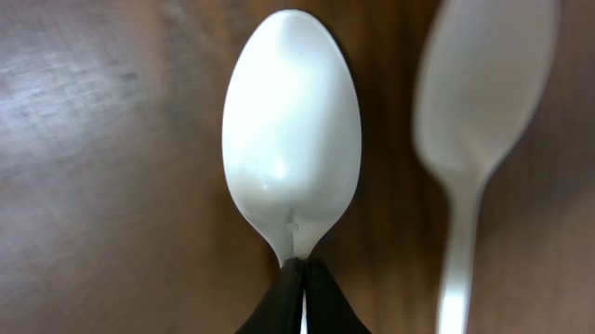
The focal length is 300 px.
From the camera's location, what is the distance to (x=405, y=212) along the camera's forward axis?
0.336 ft

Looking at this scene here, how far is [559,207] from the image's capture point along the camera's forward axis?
0.12m

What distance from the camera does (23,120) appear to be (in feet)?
0.23

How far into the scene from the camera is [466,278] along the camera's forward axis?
12.1 centimetres

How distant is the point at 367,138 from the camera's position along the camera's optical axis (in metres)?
0.09

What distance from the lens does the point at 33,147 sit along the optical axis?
0.07 meters

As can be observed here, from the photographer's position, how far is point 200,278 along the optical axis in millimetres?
95

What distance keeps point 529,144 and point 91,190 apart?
13.8cm

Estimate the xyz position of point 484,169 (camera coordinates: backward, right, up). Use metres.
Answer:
(-0.100, 0.062, -0.001)

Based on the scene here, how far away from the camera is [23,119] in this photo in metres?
0.07

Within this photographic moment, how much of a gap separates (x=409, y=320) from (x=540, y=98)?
0.10m

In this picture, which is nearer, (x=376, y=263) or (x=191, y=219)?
(x=191, y=219)

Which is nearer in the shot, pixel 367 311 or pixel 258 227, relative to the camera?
pixel 258 227

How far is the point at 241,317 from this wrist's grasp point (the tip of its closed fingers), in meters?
0.03

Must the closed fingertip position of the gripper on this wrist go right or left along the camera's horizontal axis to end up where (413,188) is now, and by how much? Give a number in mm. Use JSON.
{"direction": "right", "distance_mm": 39}

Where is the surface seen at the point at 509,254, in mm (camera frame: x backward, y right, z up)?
(-122, 85, -36)

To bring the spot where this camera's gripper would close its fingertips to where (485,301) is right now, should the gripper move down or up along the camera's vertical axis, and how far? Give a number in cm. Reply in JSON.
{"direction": "down", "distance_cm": 2.4}

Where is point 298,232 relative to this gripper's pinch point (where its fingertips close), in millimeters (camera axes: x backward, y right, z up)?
(2, 1, 14)

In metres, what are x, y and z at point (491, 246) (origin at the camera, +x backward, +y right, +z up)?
(-0.118, 0.075, -0.031)

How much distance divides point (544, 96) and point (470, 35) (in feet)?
0.13

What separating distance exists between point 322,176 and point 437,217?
48mm

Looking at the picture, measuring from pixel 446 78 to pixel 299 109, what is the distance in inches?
1.71

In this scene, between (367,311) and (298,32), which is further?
(367,311)

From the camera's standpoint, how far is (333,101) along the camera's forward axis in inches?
3.20
